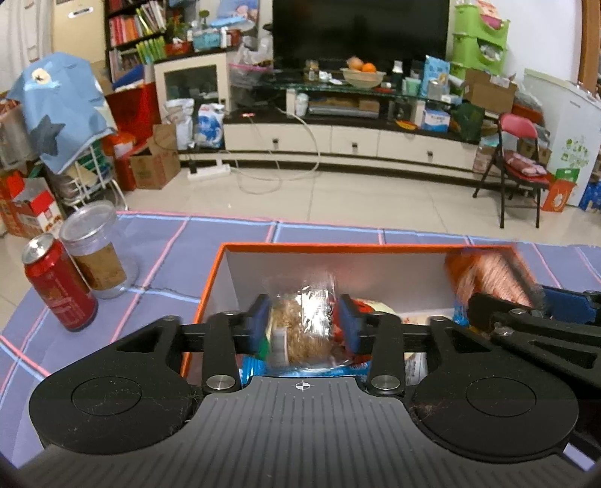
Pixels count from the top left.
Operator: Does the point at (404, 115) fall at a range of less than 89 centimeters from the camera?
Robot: Nope
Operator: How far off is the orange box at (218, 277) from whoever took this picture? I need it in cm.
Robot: 21.8 centimeters
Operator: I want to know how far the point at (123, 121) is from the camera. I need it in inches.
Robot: 53.4 inches
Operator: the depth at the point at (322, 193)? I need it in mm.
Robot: 1310 millimeters
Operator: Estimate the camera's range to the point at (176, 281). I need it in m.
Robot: 0.332 meters
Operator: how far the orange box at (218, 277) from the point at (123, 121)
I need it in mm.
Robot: 1721 millimeters
